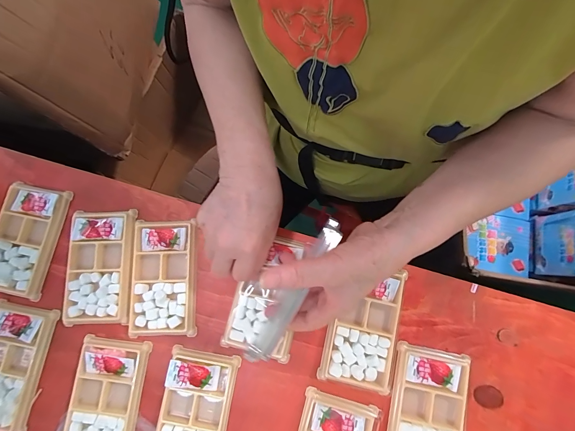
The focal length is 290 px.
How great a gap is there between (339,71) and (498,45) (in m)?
0.113

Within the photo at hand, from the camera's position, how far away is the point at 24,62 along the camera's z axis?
1.618 feet

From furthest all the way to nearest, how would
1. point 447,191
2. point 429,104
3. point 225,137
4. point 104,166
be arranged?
point 104,166 → point 225,137 → point 447,191 → point 429,104

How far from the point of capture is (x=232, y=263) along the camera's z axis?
0.306 metres

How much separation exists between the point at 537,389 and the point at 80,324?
1.750ft

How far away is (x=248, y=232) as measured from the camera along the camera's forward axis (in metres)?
0.286

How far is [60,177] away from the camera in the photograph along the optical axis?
1.276 feet

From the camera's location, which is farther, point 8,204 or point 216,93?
point 8,204

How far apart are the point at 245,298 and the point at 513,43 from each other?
1.060ft

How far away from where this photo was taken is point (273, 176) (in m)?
0.301

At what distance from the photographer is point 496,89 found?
8.50 inches

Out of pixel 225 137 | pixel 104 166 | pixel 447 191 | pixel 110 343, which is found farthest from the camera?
pixel 104 166

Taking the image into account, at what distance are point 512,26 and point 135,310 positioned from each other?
41.7cm

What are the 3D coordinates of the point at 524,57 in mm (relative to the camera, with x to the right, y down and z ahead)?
(155, -103, 190)

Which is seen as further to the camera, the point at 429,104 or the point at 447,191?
the point at 447,191

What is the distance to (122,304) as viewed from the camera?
1.149ft

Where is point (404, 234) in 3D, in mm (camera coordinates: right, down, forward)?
(100, 17, 252)

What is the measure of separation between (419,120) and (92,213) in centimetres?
38.9

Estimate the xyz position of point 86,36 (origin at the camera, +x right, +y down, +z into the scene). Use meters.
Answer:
(-0.400, -0.357, 0.591)

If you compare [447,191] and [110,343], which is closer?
[447,191]

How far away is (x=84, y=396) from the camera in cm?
34.1

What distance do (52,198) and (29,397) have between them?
0.233 meters

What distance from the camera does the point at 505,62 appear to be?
0.196m
